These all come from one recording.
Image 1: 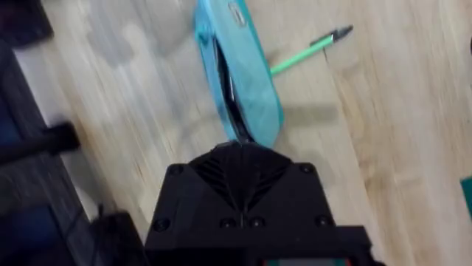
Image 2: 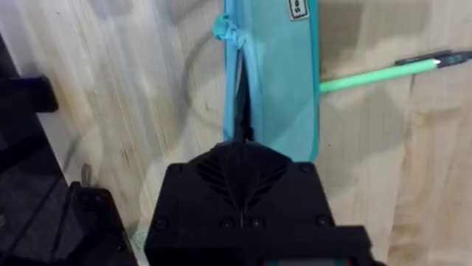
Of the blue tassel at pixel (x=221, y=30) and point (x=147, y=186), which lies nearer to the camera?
the blue tassel at pixel (x=221, y=30)
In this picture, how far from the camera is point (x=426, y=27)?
23.7 cm
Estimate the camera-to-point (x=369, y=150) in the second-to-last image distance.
42.5 cm
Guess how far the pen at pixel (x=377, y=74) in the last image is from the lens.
25.6 cm
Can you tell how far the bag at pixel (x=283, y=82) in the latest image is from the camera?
20.4 cm
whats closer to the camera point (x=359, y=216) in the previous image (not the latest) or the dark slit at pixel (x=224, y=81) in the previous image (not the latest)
the dark slit at pixel (x=224, y=81) in the previous image (not the latest)
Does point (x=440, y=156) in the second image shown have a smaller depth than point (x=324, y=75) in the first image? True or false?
true
